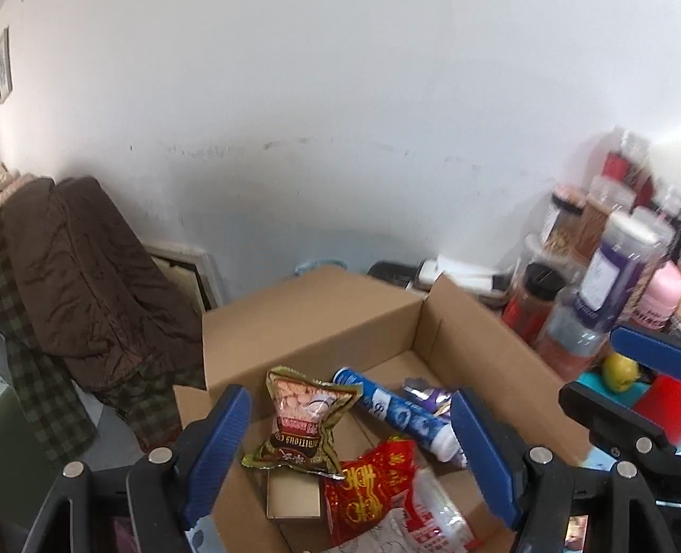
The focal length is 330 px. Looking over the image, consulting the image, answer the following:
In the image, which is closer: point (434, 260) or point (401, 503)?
point (401, 503)

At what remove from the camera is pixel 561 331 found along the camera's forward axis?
298 millimetres

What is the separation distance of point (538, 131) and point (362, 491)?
474 millimetres

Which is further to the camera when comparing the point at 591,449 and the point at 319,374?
the point at 319,374

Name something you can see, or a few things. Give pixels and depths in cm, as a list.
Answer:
- brown coat (76, 282): 48.2 cm
- plain white wall (349, 101): 44.2 cm

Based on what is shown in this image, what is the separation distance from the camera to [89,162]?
75.2 cm

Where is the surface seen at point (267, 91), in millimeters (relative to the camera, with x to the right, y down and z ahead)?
(-122, -309, 475)

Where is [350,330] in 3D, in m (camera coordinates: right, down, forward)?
(0.010, 0.051, 0.304)

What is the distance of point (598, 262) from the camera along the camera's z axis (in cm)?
24.6

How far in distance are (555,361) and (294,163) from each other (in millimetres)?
495

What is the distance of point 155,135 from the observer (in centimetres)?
60.8

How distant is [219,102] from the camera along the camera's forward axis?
513 millimetres

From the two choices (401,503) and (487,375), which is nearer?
(401,503)

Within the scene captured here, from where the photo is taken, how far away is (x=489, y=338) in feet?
0.88

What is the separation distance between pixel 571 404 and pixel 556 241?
0.37 meters

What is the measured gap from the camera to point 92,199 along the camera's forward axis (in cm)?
53.9

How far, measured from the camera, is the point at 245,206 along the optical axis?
63.7 centimetres

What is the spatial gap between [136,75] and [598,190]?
0.86 m
